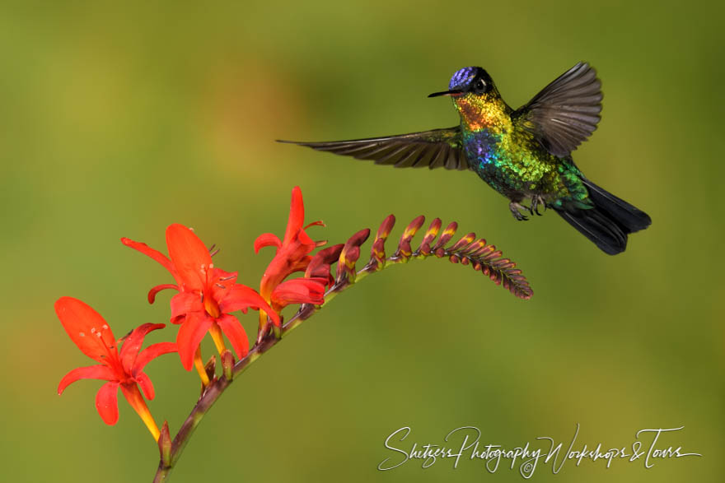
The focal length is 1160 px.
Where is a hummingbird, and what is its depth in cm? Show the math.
Location: (517, 150)
Opposite edges: (280, 141), (646, 213)
Apparent size = sqrt((646 - 280)**2 + (213 - 141)**2) = 373 px
True size ~ 12.0 cm
Distance from the camera = focal length * true size / apparent size = 1160 * 12.0 / 373 = 37.3 cm
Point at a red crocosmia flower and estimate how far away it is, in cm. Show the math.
Location: (202, 294)
Opposite edges: (167, 229), (240, 357)
Apparent size = sqrt((240 - 167)**2 + (357 - 229)**2) = 147 px
True size ~ 4.2 cm
Distance from the camera = focal length * true size / apparent size = 1160 * 4.2 / 147 = 33.1 cm
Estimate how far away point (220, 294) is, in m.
0.33
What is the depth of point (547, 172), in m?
0.38
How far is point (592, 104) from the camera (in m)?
0.34
